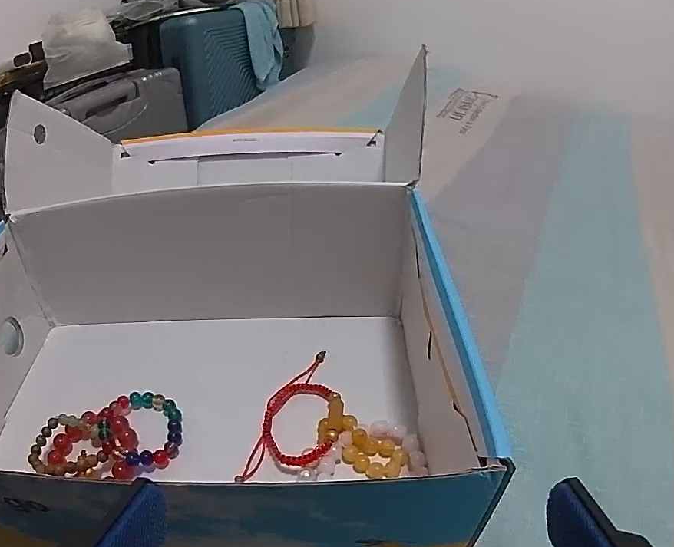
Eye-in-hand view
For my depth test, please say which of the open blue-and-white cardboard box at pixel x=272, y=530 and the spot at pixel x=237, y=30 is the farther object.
The spot at pixel x=237, y=30 is the more distant one.
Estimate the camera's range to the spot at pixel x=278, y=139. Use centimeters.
57 centimetres.
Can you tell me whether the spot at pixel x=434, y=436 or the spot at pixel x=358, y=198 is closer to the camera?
Going with the spot at pixel x=434, y=436.
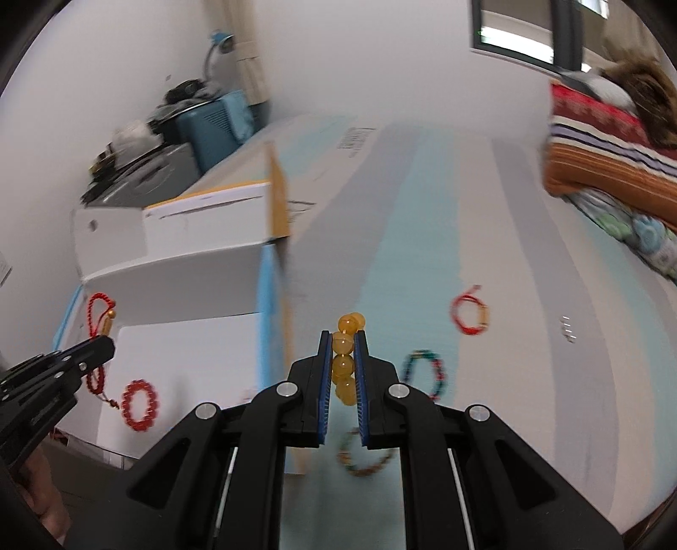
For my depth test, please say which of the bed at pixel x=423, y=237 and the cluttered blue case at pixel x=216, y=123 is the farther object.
The cluttered blue case is the more distant one.
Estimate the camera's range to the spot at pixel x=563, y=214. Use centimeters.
56 centimetres.
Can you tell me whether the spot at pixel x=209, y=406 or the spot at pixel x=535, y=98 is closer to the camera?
Going with the spot at pixel x=209, y=406.
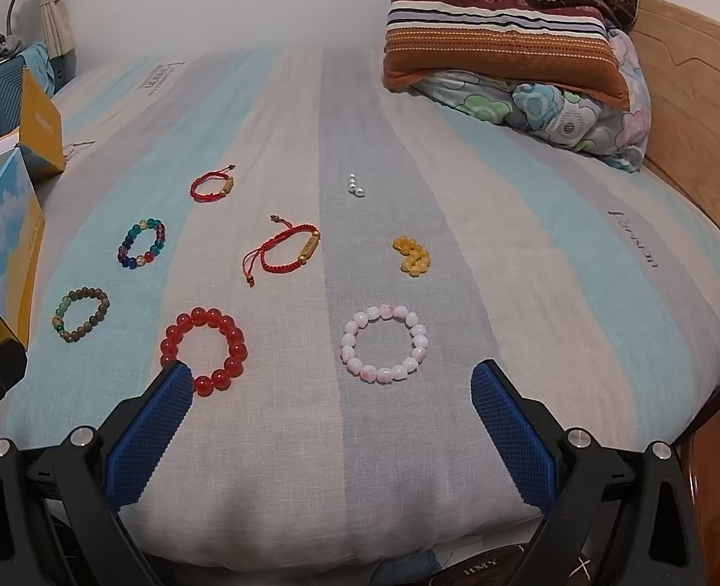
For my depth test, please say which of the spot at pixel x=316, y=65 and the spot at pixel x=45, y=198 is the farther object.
The spot at pixel x=316, y=65 is the more distant one.
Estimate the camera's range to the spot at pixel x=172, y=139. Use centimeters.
51 centimetres.
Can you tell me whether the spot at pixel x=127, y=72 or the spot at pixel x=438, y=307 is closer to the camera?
Going with the spot at pixel x=438, y=307.
